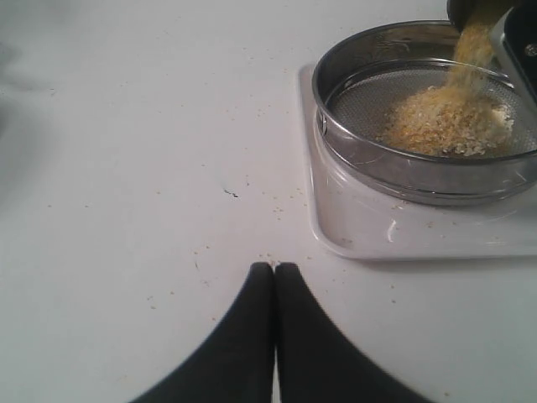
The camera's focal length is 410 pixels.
What lateral and vertical jog brings the TCP onto the line toward the sieve seen at x=387, y=63?
(A) 12.1 centimetres left, 3.7 centimetres down
(B) 12.1 centimetres right, 3.7 centimetres down
(C) 12.1 centimetres left, 3.7 centimetres up
(D) 12.1 centimetres right, 3.7 centimetres up
-> D
What about the white tray seen at x=361, y=222, within 10 centimetres of the jaw tips?
(A) No
(B) Yes
-> A
remaining TCP advance to the sieve seen at x=387, y=63?
(A) 34.1 centimetres
(B) 55.9 centimetres
(C) 150.0 centimetres
(D) 91.6 centimetres
-> A
